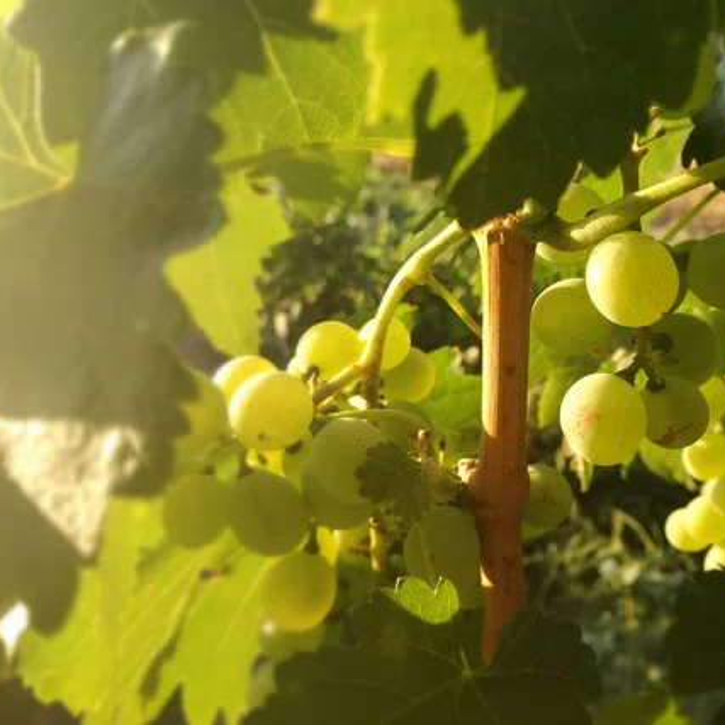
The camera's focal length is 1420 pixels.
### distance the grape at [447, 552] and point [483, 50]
Approx. 87 millimeters

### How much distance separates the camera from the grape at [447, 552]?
Approx. 240 millimeters

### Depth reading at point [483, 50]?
Approx. 198 millimeters

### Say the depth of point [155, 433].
Approx. 190 millimeters

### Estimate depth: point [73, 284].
Approx. 195 millimeters

